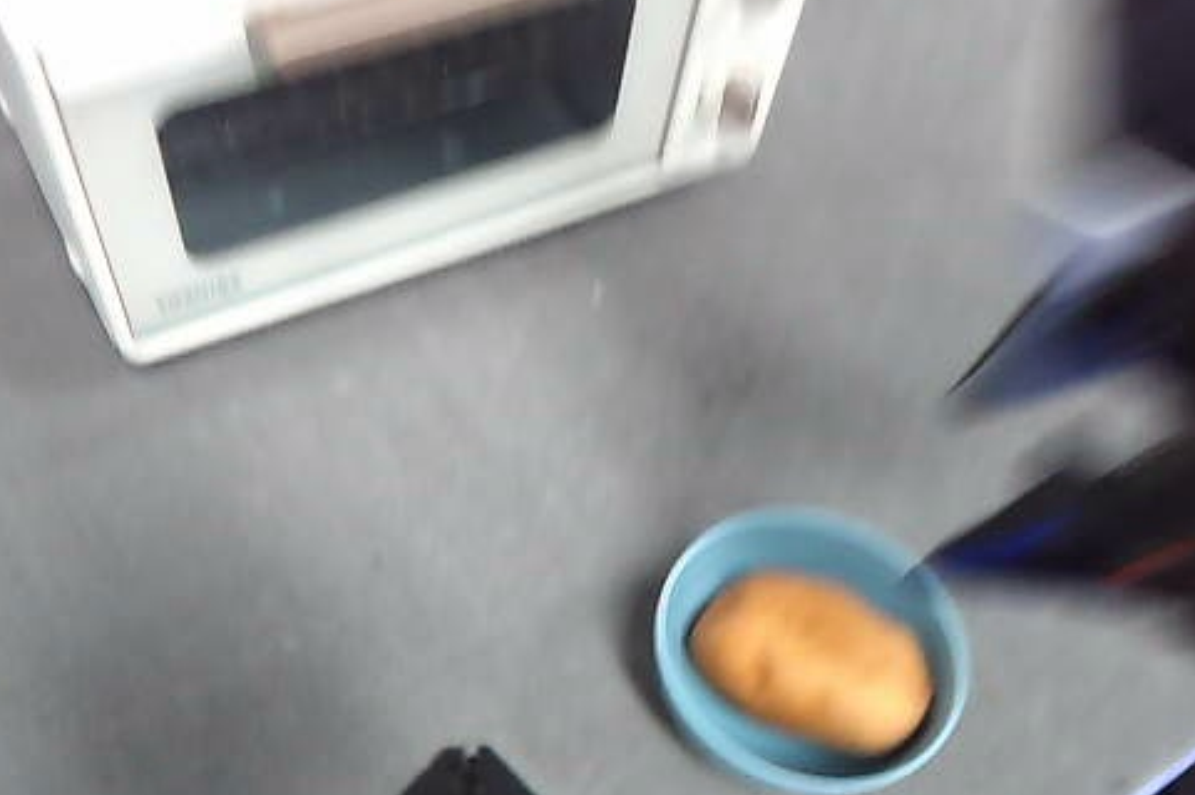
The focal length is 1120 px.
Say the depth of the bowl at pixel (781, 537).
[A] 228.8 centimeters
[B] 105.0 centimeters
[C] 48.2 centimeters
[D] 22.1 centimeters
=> C
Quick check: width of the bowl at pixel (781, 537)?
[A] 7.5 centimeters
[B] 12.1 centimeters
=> B
